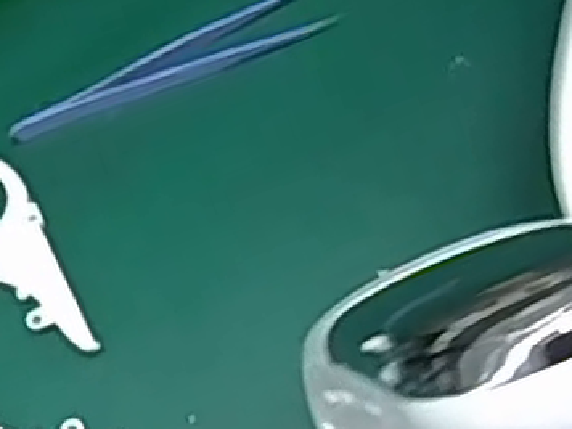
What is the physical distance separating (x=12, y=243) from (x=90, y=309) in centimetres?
4.0

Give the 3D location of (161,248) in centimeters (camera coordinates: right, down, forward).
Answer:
(-4.5, 1.2, 42.4)

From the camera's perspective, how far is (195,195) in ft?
1.436

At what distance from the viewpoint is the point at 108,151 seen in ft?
1.458

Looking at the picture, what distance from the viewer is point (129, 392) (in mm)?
397

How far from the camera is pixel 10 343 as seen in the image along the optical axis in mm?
407

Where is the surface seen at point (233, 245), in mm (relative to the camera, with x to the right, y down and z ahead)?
(-19, 11, 426)

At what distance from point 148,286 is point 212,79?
0.306ft

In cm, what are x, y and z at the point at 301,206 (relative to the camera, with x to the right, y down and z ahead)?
(0.6, -0.3, 43.4)

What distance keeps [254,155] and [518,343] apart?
28.0cm

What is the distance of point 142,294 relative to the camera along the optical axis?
41.3 centimetres

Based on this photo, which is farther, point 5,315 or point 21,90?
point 21,90

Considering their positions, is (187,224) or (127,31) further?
(127,31)

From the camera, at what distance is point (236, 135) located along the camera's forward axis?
1.478 ft

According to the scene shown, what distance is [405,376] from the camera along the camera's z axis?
0.180m

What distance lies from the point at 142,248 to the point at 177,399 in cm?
6.0

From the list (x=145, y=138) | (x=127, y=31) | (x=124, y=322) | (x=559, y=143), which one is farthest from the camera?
(x=127, y=31)

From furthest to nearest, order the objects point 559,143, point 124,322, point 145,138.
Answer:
point 145,138, point 124,322, point 559,143

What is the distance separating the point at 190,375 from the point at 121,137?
10.1cm

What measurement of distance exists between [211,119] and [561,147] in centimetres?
14.4

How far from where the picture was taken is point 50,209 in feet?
1.419

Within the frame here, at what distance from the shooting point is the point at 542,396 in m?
0.171

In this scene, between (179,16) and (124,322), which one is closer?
(124,322)
